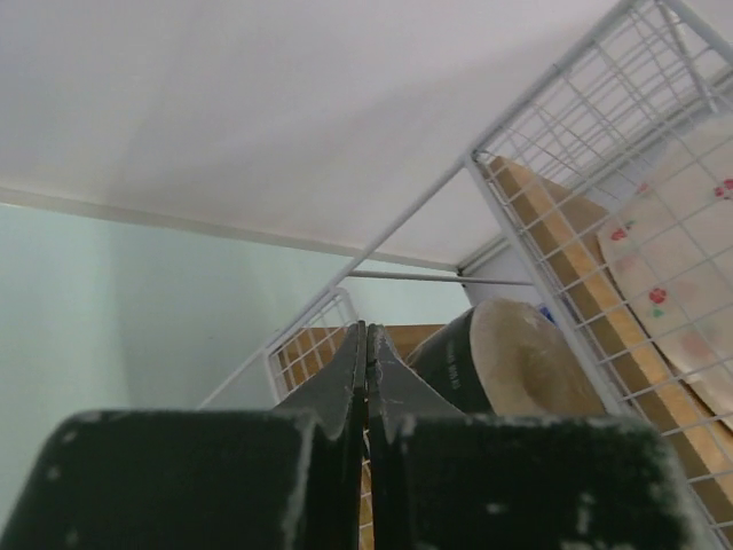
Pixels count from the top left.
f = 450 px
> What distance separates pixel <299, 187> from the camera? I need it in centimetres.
Somewhere near 62.7 cm.
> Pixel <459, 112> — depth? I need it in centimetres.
60.9 cm.
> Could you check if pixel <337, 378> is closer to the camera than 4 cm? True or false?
False
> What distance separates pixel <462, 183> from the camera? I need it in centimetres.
Roughly 76.9 cm.
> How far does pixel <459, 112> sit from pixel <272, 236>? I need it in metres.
roughly 0.329 m
